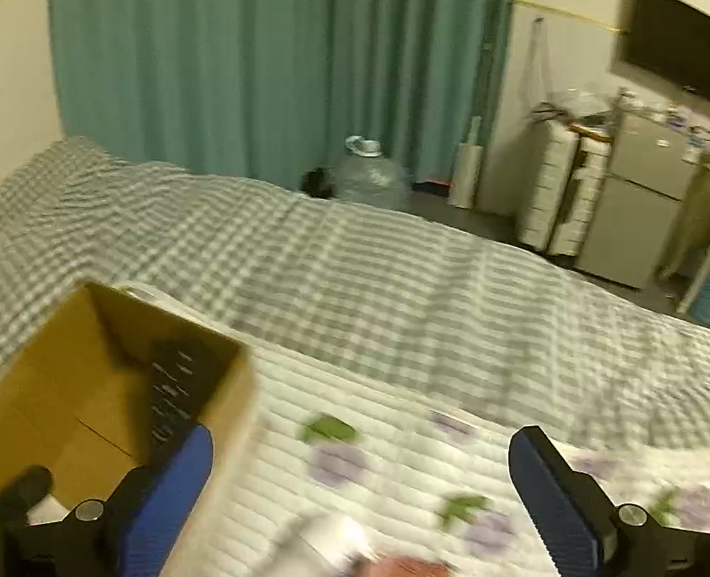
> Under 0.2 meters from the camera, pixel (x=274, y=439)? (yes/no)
No
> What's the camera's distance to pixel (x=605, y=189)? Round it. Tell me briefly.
It's roughly 1.5 meters from the lens.
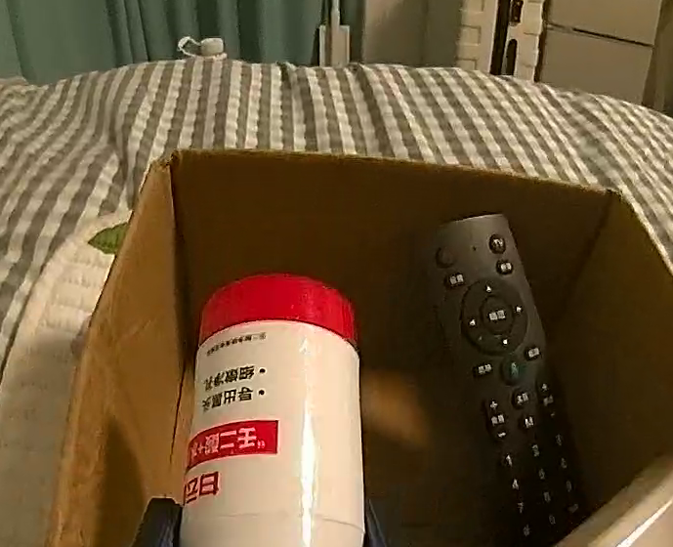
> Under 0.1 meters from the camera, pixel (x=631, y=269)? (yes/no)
No
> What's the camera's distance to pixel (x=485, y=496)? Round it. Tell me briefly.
It's roughly 0.2 meters from the lens.
